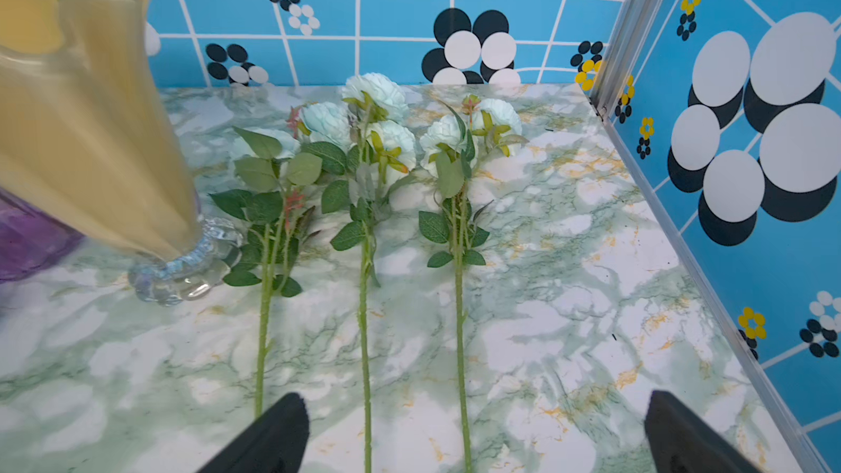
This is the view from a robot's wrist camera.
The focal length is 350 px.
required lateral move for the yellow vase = left
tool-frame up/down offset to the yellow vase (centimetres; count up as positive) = 4.5
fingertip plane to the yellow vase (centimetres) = 12.0
